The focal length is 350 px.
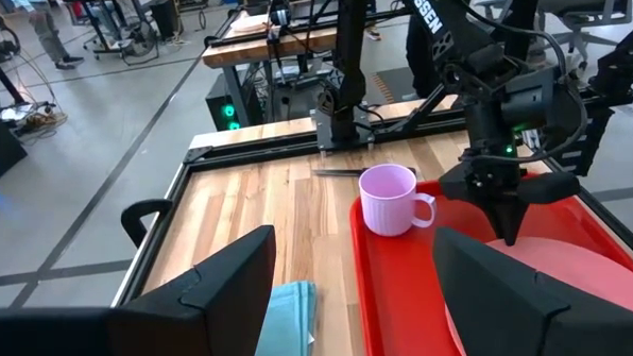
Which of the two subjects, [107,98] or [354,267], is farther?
[107,98]

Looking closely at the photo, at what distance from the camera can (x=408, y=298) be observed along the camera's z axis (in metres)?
0.465

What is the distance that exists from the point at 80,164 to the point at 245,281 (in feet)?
11.103

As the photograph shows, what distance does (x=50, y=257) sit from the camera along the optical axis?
1.997 metres

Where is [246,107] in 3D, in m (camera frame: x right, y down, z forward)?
(-0.420, -0.425, 2.112)

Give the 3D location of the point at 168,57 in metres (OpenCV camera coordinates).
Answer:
(-2.138, -1.734, 5.056)

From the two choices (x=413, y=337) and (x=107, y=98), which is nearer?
(x=413, y=337)

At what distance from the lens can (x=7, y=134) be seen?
3.024 meters

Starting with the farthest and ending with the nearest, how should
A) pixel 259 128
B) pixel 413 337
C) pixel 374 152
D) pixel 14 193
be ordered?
pixel 14 193 → pixel 259 128 → pixel 374 152 → pixel 413 337

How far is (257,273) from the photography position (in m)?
0.089

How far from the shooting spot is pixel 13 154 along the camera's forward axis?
303.5 centimetres

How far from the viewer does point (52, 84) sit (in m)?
4.770

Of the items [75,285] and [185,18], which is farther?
[185,18]

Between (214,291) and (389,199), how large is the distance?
45.7cm

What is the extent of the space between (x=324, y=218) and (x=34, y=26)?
587.1 cm

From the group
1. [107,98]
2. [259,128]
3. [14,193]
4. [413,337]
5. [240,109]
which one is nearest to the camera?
[413,337]

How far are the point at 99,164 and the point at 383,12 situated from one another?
2.452 m

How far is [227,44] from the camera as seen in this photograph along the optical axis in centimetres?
179.4

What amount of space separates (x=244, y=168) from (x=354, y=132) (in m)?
0.267

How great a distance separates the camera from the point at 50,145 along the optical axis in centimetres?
326.2

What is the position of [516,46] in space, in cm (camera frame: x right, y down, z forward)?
(39.2, -25.8, 65.8)

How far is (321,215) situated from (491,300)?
0.566 meters

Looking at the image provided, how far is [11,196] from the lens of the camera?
8.621ft
